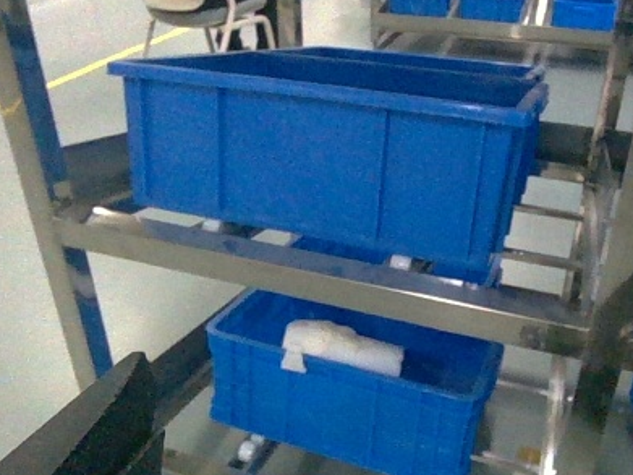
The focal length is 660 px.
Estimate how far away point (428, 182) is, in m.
0.682
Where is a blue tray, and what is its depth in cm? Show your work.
Pixel: (408, 425)
Opposite edges: (213, 353), (480, 420)
Span in pixels = √((480 - 213)² + (420 - 353)²) = 275 px
True span ≈ 40.9 cm
Depth = focal length · true span / span in pixels = 660 · 40.9 / 275 = 98.2 cm
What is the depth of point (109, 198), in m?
0.835
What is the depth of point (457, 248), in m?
0.692
